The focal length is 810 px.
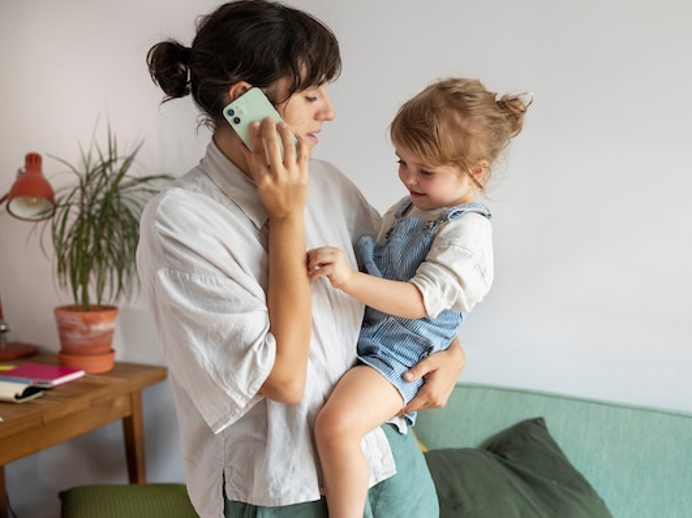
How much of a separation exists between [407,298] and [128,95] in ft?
5.91

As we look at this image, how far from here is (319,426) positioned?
118cm

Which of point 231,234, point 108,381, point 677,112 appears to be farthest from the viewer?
point 108,381

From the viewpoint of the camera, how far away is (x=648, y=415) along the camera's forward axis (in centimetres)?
214

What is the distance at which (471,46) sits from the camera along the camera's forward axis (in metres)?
2.27

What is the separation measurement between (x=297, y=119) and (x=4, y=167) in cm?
208

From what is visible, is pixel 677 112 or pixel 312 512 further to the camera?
pixel 677 112

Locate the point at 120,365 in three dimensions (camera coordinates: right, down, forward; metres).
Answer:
(-0.78, 0.37, 2.79)

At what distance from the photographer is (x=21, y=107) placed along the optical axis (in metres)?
2.91

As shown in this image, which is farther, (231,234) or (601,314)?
(601,314)

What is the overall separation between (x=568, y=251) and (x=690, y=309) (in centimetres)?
35

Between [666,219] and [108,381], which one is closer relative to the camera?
[666,219]

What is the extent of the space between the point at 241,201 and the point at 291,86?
0.62 ft

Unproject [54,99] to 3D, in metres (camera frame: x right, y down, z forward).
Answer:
(-1.03, -0.56, 2.86)

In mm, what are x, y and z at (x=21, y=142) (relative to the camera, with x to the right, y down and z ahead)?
(-1173, -422, 2930)

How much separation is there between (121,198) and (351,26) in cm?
97

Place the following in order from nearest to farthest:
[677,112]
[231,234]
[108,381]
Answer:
[231,234] → [677,112] → [108,381]

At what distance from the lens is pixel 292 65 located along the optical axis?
1.22 meters

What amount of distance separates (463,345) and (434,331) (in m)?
1.00

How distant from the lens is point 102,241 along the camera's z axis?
8.94 feet

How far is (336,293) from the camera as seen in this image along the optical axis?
4.24 ft

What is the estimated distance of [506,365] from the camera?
2.35 metres

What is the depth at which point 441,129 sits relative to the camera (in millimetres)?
1418
